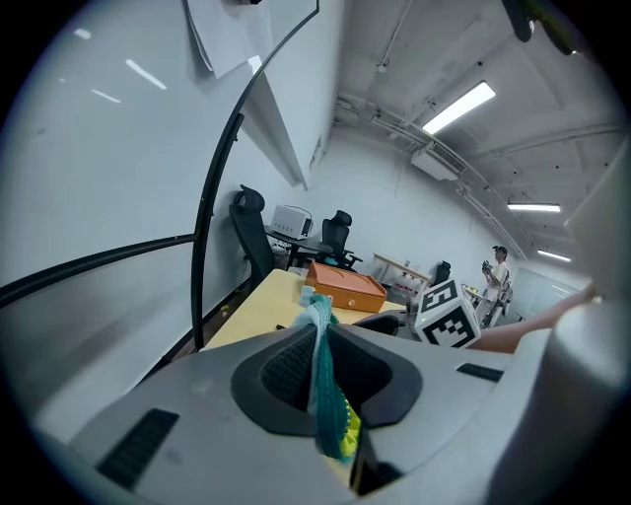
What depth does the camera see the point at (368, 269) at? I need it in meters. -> 3.19
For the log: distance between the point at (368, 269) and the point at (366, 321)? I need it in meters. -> 3.11
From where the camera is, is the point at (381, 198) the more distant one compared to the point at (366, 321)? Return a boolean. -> true
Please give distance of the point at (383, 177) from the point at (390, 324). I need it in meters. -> 3.33
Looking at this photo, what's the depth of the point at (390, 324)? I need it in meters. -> 0.23
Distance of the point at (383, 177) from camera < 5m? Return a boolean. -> true
